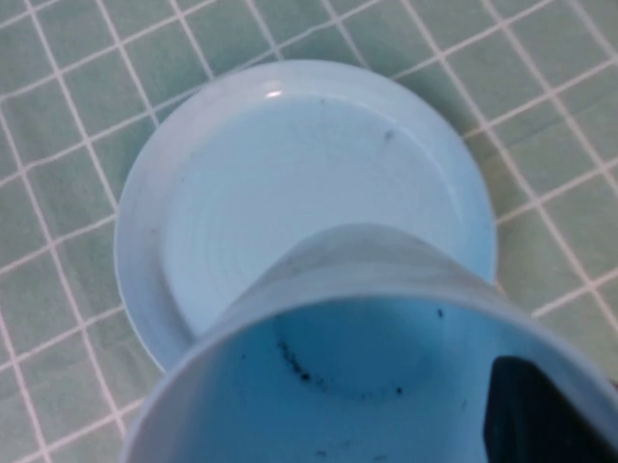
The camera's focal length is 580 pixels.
(1) The plate seen at <250, 182>: less than 7 in from camera?
Solution: No
(2) From where the camera is, is the surface at <601, 446> the more distant one compared to the surface at <98, 278>?
Solution: No
(3) From where the camera sits, does the surface at <88, 411> lie nearer than the surface at <165, 31>?
Solution: Yes
